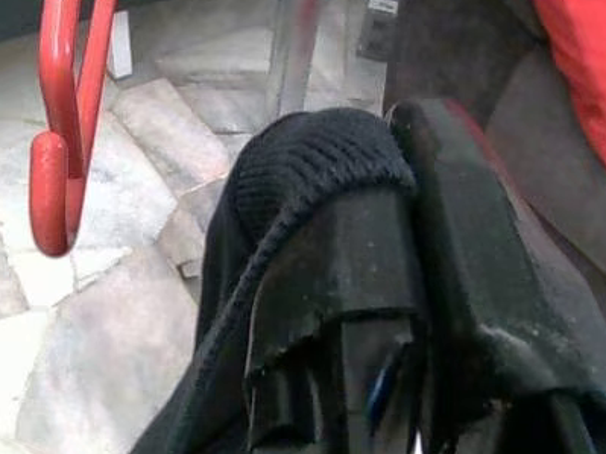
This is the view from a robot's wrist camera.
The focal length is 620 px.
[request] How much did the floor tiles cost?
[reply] can't tell from the photo
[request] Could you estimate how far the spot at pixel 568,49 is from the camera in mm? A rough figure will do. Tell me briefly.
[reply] Looks like 588 mm.
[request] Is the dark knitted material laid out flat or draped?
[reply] draped
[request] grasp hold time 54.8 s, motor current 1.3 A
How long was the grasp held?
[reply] The grasp was held for 54.8 s.
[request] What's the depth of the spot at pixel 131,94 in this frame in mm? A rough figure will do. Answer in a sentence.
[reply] The camera is 1111 mm from the spot at pixel 131,94.
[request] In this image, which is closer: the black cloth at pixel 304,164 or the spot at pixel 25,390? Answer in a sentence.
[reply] That's the black cloth at pixel 304,164.
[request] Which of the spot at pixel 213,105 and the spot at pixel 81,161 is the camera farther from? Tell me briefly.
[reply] Looks like the spot at pixel 213,105.
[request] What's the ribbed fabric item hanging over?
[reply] a black gripper jaw
